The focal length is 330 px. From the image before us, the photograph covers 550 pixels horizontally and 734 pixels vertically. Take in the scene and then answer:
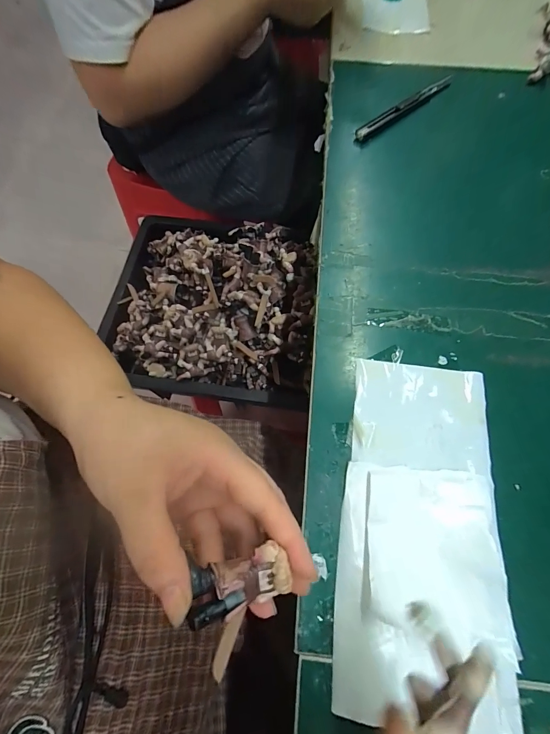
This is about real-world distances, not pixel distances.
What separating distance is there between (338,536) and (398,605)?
4.8 centimetres

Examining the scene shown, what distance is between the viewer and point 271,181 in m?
0.63

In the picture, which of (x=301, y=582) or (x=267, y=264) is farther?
(x=267, y=264)

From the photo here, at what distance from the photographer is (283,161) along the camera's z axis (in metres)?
0.62

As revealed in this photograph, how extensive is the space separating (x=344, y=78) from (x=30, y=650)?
625 mm

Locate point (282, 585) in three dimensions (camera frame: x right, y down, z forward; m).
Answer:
(0.004, 0.110, 0.167)

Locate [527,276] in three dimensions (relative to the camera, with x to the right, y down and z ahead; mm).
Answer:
(228, -82, 300)

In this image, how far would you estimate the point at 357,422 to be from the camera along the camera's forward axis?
249 millimetres

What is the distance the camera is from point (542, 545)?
217 mm

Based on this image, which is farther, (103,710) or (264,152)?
(264,152)

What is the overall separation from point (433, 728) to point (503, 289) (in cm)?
30.4

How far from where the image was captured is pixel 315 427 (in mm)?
249

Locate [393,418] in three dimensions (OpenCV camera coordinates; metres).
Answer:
(0.090, 0.039, 0.251)

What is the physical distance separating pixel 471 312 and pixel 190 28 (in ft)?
1.54

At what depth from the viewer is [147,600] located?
0.27 meters

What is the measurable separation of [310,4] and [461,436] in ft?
1.66

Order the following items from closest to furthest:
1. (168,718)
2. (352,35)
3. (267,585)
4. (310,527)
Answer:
(267,585)
(310,527)
(168,718)
(352,35)

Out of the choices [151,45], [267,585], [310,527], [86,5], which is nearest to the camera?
[267,585]

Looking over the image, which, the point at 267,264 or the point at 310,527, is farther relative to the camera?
the point at 267,264

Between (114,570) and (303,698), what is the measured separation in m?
0.16

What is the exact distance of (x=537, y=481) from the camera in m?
0.23

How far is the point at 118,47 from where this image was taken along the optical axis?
0.37m

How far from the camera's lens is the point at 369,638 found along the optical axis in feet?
0.64
